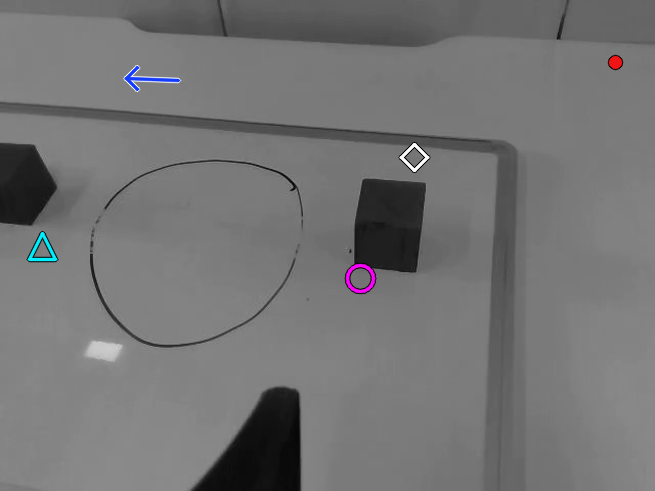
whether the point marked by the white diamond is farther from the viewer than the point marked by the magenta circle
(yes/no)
yes

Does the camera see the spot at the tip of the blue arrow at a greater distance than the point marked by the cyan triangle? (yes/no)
yes

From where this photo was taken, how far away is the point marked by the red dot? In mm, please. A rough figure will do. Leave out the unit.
653

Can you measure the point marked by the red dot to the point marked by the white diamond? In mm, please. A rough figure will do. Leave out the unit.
260

